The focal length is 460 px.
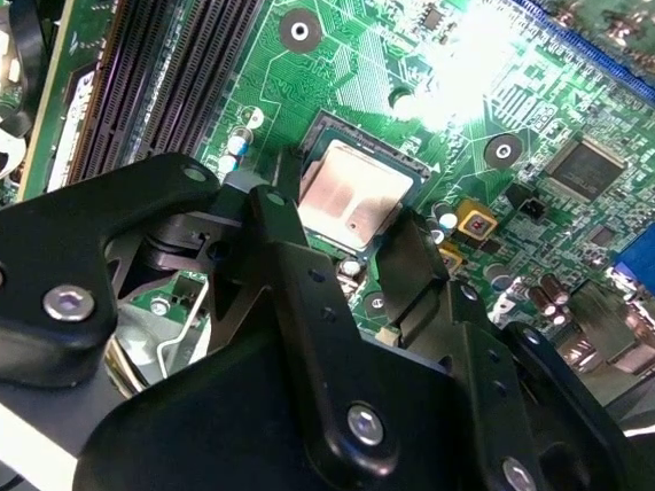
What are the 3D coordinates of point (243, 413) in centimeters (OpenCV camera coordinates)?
(-1.2, 2.4, 6.4)

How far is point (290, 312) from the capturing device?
0.078m

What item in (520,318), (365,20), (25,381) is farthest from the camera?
(520,318)

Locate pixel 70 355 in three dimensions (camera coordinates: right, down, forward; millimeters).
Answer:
(-35, 15, 61)

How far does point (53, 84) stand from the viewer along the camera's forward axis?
98mm

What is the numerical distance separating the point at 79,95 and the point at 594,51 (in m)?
0.136

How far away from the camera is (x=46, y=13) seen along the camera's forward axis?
0.101 metres

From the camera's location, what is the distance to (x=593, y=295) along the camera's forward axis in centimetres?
17.5

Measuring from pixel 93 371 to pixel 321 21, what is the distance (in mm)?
106

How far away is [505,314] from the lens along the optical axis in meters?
0.191

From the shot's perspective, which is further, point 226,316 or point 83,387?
point 226,316

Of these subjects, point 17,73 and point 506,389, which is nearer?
point 506,389

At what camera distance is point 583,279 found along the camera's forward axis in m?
0.181

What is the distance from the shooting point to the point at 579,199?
0.523ft

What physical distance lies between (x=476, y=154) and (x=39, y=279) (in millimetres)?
129

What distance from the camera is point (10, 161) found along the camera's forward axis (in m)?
0.130

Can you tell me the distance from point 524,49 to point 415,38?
3.2 centimetres

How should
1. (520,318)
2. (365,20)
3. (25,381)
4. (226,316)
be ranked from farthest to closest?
(520,318) → (365,20) → (226,316) → (25,381)

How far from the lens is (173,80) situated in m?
0.132

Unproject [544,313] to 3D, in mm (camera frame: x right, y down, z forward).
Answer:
(82, 26, 174)

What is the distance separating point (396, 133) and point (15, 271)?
11.2cm

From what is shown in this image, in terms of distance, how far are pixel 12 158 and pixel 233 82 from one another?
0.069m

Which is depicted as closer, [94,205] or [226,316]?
[94,205]
